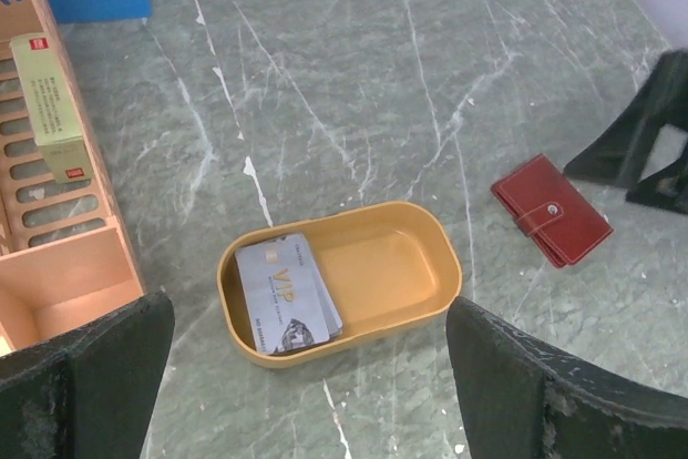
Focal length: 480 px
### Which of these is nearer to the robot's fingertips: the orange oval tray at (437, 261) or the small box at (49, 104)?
The orange oval tray.

